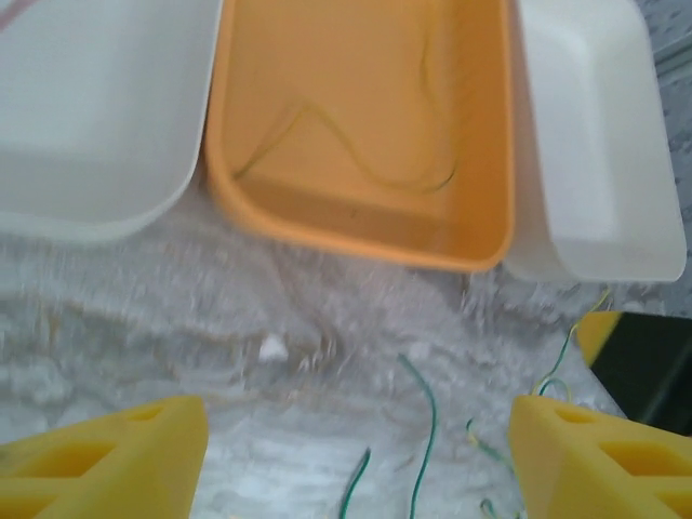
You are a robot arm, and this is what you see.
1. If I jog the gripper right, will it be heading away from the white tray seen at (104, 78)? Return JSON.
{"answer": true}
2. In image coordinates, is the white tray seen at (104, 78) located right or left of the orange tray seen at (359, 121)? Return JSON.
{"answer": "left"}
